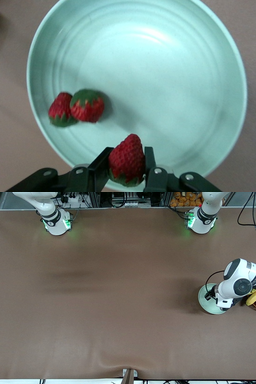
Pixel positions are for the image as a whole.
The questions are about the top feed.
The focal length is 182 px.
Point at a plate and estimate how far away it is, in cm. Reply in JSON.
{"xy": [212, 50], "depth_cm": 14.4}
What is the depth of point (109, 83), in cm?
18.3
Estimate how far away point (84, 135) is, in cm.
20.5
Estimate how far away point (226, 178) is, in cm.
19.0
